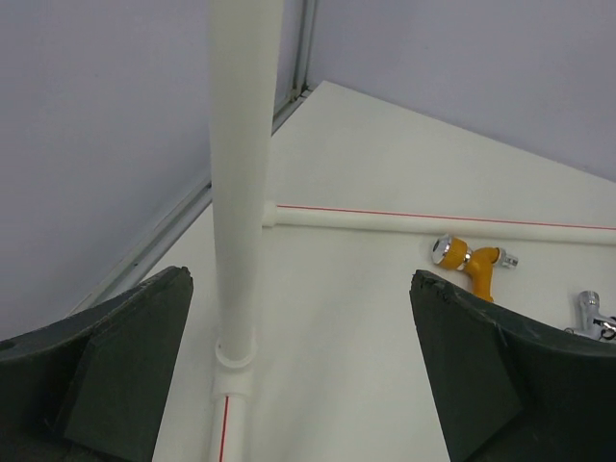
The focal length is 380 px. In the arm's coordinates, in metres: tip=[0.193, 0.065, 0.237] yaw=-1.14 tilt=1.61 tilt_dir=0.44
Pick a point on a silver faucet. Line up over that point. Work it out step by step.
Silver faucet: at (598, 326)
Going straight down, the gripper lands at: (268, 432)
Offset right in the picture ≈ 0.351 m
Offset up in the picture ≈ 0.108 m
Picture right, in the arm's axes = (cos(yaw), sin(yaw)) = (cos(-1.14), sin(-1.14)) = (0.418, -0.909)
Picture up, in the arm's axes = (-sin(yaw), cos(yaw)) = (0.909, 0.418)
Move = offset right * picture right + offset up * picture up = 0.351 * (0.418, -0.909) + 0.108 * (0.909, 0.418) = (0.245, -0.274) m
Target = tip + move = (0.193, 0.065) + (0.245, -0.274) = (0.438, -0.209) m
Length of the move = sqrt(0.245^2 + (-0.274)^2) = 0.368 m
Lined up to begin with (within 0.02 m)? 0.368 >= 0.02, so no
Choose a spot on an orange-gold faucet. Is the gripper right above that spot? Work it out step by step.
Orange-gold faucet: at (452, 254)
Going straight down, the gripper lands at: (268, 432)
Offset right in the picture ≈ 0.199 m
Offset up in the picture ≈ 0.185 m
Picture right, in the arm's axes = (cos(yaw), sin(yaw)) = (cos(-1.14), sin(-1.14)) = (0.418, -0.909)
Picture up, in the arm's axes = (-sin(yaw), cos(yaw)) = (0.909, 0.418)
Move = offset right * picture right + offset up * picture up = 0.199 * (0.418, -0.909) + 0.185 * (0.909, 0.418) = (0.251, -0.104) m
Target = tip + move = (0.193, 0.065) + (0.251, -0.104) = (0.444, -0.039) m
Length of the move = sqrt(0.251^2 + (-0.104)^2) = 0.272 m
Lined up (within 0.02 m)? 0.272 >= 0.02, so no
